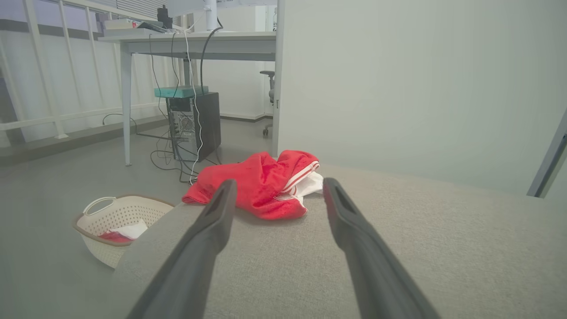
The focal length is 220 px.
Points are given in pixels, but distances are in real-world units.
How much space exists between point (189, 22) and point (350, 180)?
3439 millimetres

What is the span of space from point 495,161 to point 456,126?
0.625ft

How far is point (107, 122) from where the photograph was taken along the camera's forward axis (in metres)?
2.168

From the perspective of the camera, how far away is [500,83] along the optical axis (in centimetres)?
65.7

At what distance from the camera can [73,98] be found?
5.877ft

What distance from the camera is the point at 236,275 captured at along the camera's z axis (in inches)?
10.69

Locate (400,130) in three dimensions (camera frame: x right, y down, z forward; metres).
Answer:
(0.439, -0.142, 0.803)

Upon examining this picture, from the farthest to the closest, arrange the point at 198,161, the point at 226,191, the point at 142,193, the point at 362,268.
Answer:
the point at 198,161
the point at 142,193
the point at 226,191
the point at 362,268

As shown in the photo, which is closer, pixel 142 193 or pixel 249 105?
pixel 142 193

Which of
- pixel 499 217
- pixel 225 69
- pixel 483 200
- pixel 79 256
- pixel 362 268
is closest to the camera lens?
pixel 362 268

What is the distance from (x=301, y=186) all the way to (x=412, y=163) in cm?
62.9

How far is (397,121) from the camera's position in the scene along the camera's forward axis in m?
0.796

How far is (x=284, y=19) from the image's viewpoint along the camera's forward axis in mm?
796

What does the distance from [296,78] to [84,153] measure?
1810 millimetres

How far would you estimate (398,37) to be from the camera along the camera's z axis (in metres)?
0.705

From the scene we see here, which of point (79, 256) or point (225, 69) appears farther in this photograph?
point (225, 69)

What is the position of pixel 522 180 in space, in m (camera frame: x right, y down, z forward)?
(0.849, 0.039, 0.724)

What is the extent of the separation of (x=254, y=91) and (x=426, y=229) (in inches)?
119.73

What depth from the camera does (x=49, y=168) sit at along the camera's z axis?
140.0cm

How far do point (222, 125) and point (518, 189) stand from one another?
275.4cm

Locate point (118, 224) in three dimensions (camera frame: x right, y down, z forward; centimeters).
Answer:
(-62.2, 21.0, 81.1)

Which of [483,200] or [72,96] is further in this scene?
[72,96]

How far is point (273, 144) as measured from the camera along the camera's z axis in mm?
994
